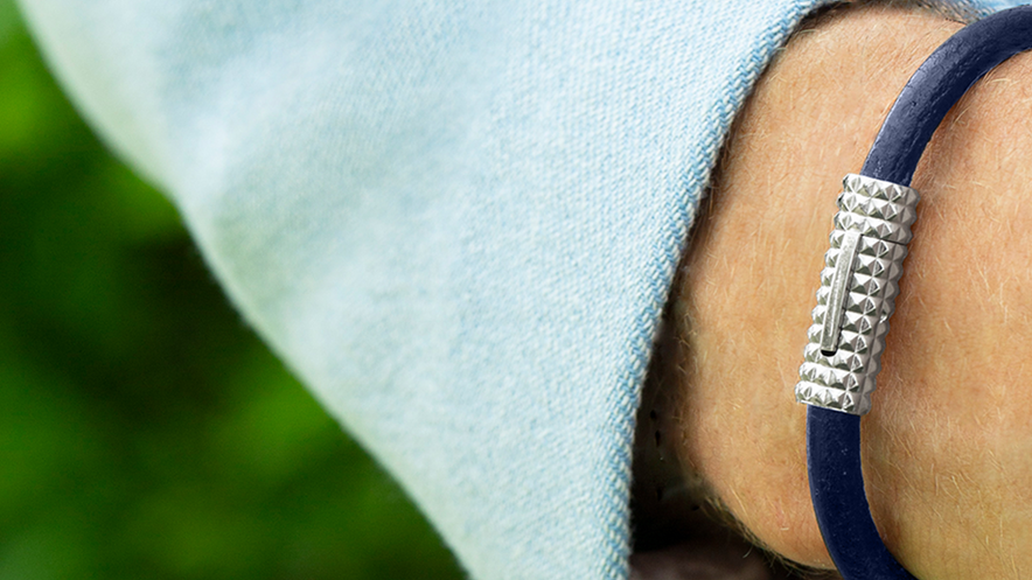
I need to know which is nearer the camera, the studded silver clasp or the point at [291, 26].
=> The studded silver clasp.
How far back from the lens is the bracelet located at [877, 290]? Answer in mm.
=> 257 mm.
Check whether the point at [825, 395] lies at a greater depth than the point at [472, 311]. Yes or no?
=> No.
